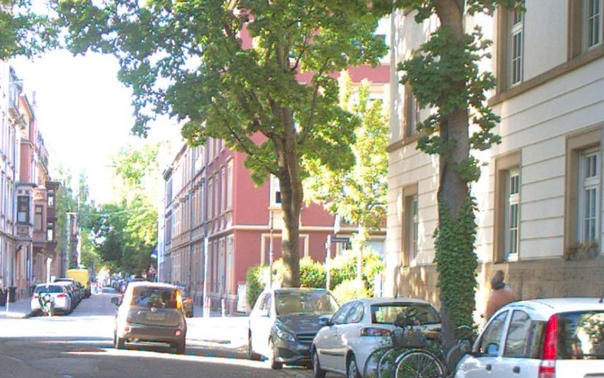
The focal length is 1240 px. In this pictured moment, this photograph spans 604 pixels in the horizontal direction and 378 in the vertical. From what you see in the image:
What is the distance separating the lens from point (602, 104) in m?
20.1

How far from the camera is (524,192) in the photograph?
77.1ft

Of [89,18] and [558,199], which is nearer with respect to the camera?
[558,199]

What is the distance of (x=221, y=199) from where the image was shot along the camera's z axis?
2595 inches

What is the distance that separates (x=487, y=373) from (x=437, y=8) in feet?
19.6

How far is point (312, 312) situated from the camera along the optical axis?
2558 centimetres

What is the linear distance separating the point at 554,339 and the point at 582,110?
9.48 m

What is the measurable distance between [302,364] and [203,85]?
30.4 ft

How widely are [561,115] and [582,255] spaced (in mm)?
2568

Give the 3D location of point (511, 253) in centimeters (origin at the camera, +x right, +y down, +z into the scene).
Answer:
(408, 123, 2478)

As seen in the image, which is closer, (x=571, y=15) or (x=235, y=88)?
(x=571, y=15)

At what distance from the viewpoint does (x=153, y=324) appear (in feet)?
91.1

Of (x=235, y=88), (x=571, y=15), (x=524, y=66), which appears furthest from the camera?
(x=235, y=88)

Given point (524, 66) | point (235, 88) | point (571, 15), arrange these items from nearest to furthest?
point (571, 15)
point (524, 66)
point (235, 88)

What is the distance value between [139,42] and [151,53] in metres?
4.02

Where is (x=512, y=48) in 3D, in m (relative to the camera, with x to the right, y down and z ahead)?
(4.10, -2.62, 25.18)

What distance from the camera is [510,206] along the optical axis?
2495 cm

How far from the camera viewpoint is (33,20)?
30.2 metres

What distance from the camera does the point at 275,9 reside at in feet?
96.1

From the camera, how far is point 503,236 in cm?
2491

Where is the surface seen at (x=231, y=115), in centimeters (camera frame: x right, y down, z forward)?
(-194, -189, 3397)

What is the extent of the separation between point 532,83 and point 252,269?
1354 inches
